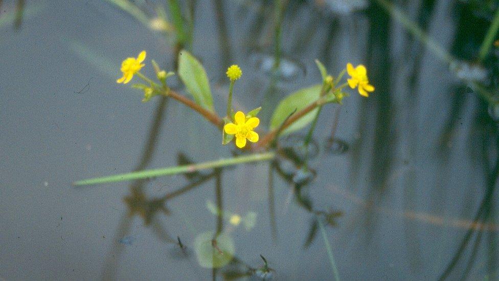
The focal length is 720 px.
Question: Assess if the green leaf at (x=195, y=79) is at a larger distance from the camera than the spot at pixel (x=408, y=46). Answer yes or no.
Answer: no

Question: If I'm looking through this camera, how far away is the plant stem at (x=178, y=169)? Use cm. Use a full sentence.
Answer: In this image, the depth of the plant stem at (x=178, y=169) is roughly 19.9 cm.

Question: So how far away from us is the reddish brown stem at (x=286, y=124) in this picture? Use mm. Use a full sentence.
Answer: The reddish brown stem at (x=286, y=124) has a depth from the camera of 195 mm.

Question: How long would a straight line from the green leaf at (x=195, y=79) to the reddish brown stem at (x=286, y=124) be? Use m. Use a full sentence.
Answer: The real-world distance between the green leaf at (x=195, y=79) and the reddish brown stem at (x=286, y=124) is approximately 0.028 m.

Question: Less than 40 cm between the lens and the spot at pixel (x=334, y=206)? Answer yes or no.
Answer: yes

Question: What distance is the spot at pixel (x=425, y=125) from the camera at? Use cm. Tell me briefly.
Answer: The spot at pixel (x=425, y=125) sits 21.6 cm from the camera.

